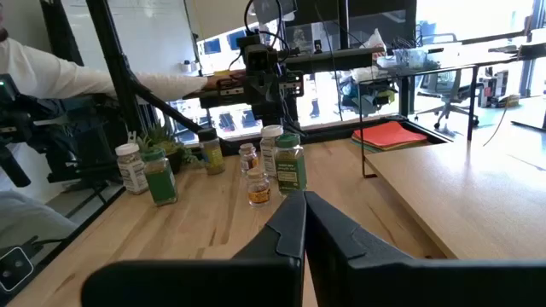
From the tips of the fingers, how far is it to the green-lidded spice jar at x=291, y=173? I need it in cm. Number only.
39
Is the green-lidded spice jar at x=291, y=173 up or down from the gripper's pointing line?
down
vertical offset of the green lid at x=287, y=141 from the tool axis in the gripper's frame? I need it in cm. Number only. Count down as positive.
9
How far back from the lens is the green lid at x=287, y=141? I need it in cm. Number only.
49
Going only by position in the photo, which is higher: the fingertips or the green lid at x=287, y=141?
the green lid at x=287, y=141
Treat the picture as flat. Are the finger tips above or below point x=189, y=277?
above
